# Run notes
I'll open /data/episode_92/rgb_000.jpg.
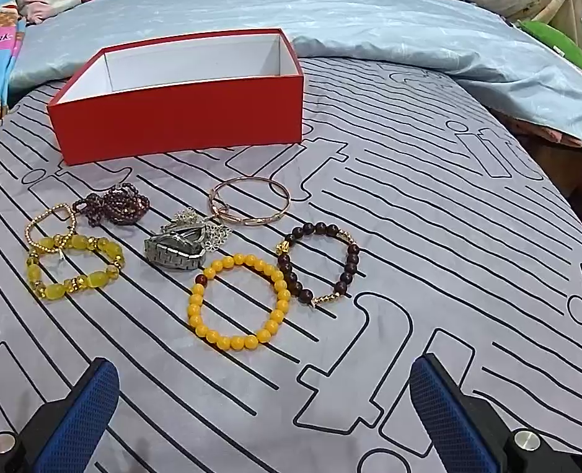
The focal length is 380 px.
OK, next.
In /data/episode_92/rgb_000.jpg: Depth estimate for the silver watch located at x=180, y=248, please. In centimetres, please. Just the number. 23.5
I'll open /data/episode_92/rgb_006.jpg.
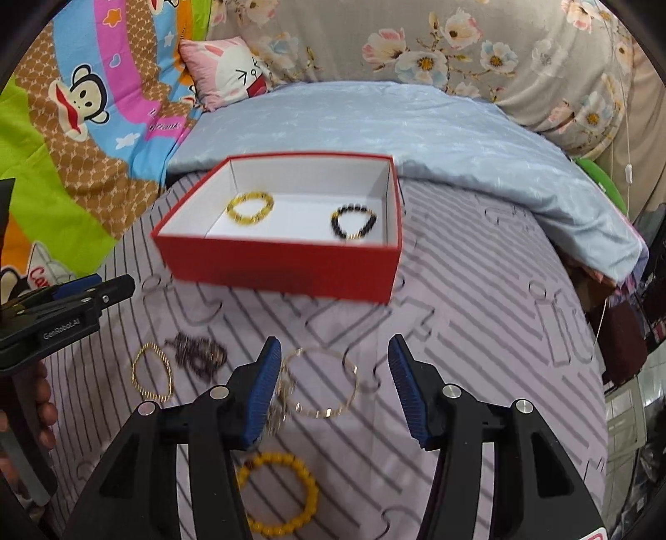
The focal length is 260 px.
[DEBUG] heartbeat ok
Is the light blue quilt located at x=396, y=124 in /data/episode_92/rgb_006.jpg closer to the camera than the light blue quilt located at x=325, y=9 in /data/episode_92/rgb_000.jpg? Yep.
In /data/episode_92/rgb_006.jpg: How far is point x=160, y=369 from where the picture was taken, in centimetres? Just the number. 18.2
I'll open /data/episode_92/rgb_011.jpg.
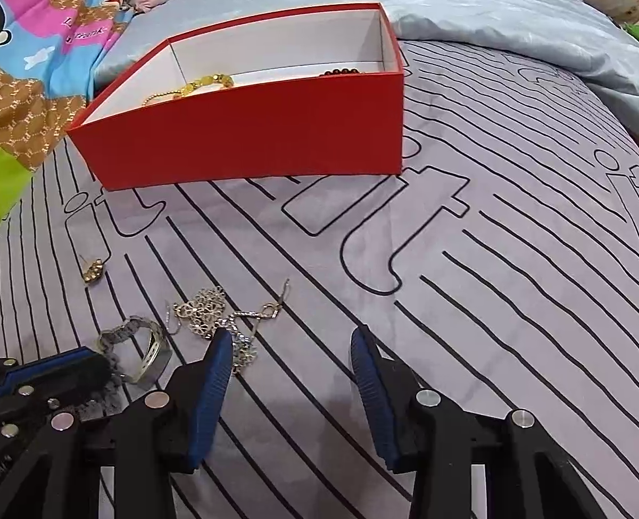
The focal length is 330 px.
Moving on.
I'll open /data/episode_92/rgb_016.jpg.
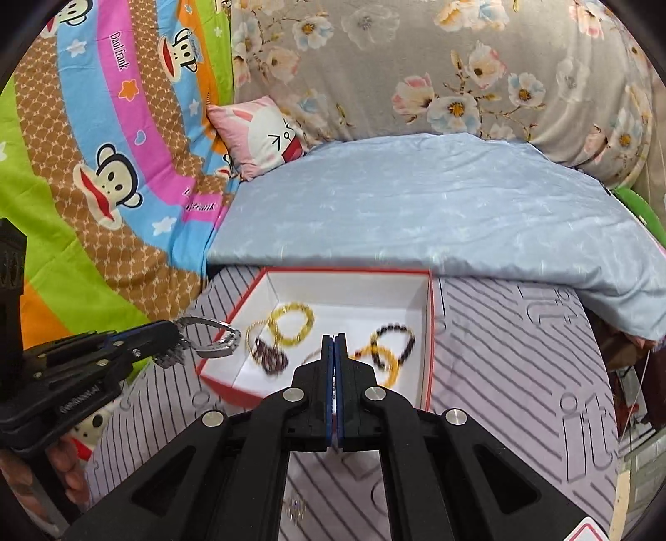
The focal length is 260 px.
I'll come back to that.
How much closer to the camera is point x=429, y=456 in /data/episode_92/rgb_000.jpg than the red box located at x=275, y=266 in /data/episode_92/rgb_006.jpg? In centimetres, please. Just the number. 4.7
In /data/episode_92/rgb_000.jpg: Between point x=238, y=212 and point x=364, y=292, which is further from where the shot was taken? point x=238, y=212
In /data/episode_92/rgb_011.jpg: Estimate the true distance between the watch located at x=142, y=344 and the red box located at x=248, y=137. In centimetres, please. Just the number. 12.9
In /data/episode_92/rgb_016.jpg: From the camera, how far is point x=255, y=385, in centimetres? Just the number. 28.4
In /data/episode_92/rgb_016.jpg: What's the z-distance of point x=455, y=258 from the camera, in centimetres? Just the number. 34.9
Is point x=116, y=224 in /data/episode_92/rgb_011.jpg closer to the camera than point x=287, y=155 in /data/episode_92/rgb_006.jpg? Yep.
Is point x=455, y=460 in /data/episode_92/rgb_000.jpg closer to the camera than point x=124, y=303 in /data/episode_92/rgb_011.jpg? Yep.
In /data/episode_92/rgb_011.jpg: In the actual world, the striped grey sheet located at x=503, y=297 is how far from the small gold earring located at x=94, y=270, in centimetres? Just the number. 23.6
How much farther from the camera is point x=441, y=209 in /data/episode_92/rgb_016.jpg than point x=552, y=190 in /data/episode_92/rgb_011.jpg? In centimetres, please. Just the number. 29.8
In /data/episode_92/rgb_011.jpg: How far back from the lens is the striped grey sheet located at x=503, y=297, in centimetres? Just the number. 14.0
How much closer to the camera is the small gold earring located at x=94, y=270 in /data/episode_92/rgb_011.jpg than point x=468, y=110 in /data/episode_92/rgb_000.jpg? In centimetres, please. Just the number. 25.6
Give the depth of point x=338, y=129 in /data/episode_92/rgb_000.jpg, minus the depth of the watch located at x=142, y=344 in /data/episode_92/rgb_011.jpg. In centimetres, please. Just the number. 21.5
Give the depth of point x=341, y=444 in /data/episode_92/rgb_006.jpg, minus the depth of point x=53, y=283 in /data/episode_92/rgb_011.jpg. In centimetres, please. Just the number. -2.9
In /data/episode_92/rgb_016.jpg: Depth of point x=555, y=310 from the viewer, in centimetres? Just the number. 27.0
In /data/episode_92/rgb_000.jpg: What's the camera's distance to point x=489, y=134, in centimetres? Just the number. 38.3
